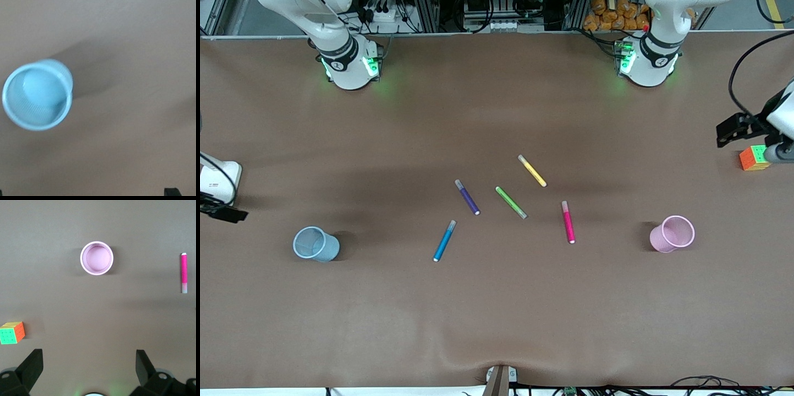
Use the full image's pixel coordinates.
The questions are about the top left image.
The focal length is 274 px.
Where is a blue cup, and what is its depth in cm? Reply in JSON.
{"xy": [36, 95], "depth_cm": 45.0}
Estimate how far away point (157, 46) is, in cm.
45.0
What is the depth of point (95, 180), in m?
0.501
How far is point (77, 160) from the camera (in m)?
0.488
